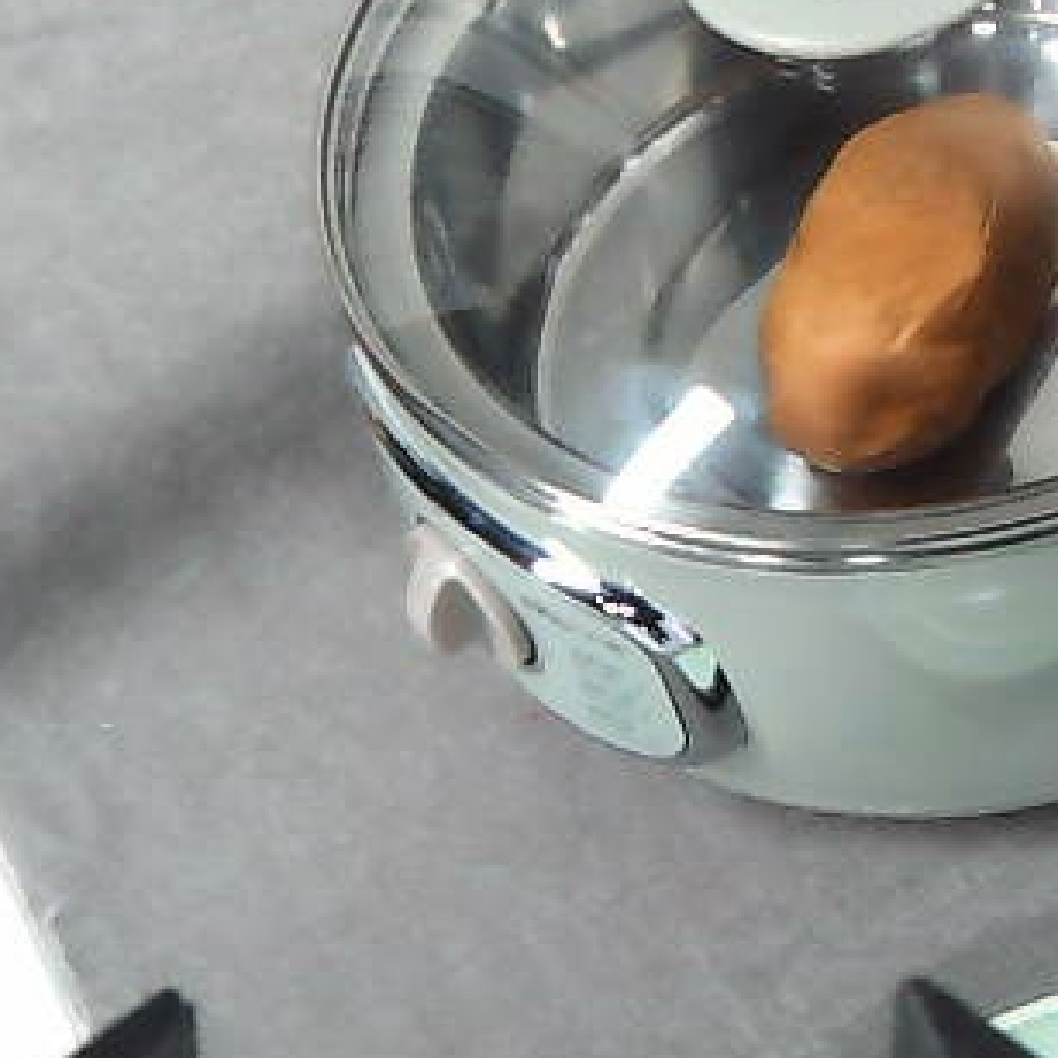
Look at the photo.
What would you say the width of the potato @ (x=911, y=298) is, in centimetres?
The potato @ (x=911, y=298): about 6 cm.
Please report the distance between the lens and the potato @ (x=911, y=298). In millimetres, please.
Around 327 mm.
